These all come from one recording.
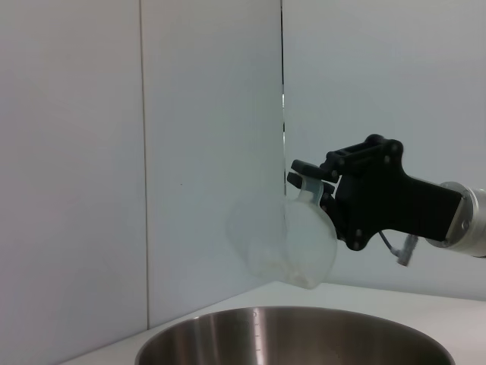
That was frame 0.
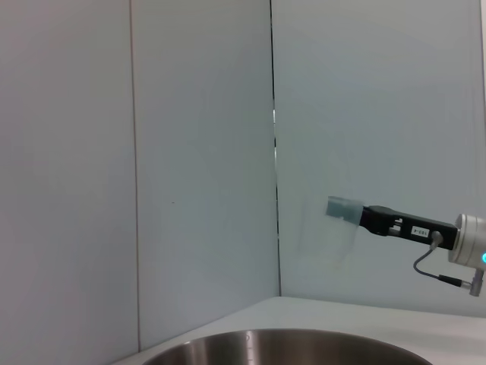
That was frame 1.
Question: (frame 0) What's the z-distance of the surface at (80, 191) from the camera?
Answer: 0.579 m

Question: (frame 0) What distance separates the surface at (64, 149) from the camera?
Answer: 0.561 m

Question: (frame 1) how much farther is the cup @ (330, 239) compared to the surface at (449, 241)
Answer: 0.370 m

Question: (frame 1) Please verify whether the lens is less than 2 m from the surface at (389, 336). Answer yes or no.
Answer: yes

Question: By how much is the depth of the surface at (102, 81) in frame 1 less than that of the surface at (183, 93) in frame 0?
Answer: 0.121 m

